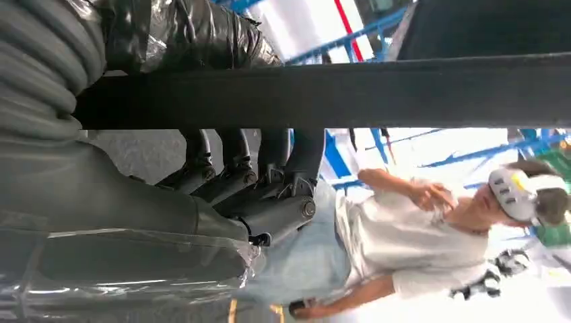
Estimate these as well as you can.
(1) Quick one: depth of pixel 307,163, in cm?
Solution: 13.0 cm
